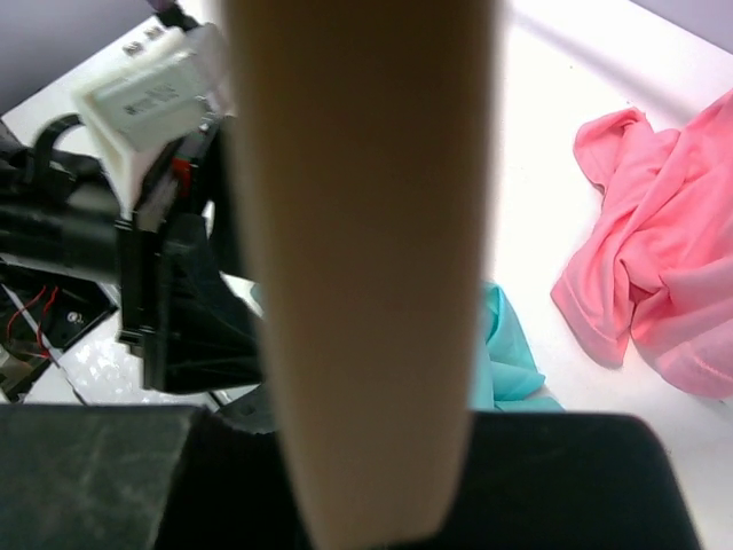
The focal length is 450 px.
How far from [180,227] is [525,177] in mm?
407

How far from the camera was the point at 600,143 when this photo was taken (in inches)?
19.84

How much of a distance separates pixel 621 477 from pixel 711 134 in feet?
1.904

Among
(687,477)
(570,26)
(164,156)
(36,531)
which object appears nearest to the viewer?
(36,531)

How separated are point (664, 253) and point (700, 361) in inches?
8.45

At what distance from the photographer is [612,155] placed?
0.498 m

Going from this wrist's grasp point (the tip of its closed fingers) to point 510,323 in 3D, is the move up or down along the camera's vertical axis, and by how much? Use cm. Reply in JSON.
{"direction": "down", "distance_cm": 3.0}

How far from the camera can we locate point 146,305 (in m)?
0.199

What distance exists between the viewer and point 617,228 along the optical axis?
1.409 ft

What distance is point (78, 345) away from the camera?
45.3 centimetres

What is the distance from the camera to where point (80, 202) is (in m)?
0.198

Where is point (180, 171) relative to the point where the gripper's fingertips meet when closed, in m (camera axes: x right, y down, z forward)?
(-0.084, -0.065, 0.055)

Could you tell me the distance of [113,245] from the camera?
0.649 feet

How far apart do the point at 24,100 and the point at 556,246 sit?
2.400ft

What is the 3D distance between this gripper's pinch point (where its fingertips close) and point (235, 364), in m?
0.106

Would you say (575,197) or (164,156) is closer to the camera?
(164,156)

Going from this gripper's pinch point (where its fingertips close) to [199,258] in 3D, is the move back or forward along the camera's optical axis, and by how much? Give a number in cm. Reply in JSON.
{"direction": "forward", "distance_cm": 4.2}

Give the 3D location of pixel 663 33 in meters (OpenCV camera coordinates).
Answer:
(0.365, -0.302, 0.564)

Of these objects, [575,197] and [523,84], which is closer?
[575,197]

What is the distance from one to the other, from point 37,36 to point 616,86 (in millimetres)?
752

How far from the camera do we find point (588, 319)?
407 mm

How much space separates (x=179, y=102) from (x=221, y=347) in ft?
0.376

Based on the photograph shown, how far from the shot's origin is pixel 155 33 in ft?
0.496

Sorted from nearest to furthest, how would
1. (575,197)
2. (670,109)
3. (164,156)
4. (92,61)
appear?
(164,156) → (575,197) → (670,109) → (92,61)

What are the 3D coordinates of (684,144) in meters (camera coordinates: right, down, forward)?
(0.320, -0.132, 0.462)

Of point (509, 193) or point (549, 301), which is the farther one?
point (509, 193)

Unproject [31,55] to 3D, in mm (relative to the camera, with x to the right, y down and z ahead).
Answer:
(-469, -294, 605)
